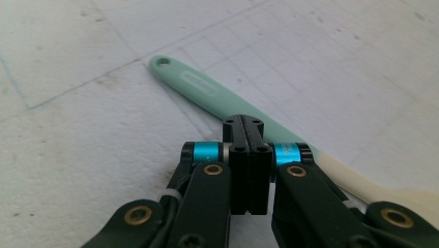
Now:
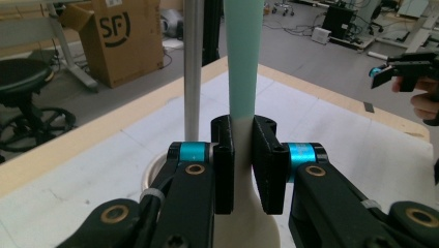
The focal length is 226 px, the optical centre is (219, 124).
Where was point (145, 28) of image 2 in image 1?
out of view
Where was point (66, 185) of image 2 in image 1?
out of view
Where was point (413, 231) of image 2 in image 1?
on the gripper
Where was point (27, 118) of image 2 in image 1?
out of view
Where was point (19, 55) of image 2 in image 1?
out of view
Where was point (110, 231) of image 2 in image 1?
on the gripper
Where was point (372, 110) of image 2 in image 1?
out of view
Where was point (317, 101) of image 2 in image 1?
out of view
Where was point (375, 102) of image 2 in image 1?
out of view
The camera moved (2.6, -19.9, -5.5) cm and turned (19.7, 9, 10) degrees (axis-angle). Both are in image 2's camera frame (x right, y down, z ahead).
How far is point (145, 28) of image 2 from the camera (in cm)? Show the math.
In image 1: out of view, so can't triangulate
Depth by eye ≈ 169.9 cm
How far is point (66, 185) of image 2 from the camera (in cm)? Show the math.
In image 1: out of view, so can't triangulate
Depth by eye ≈ 32.7 cm
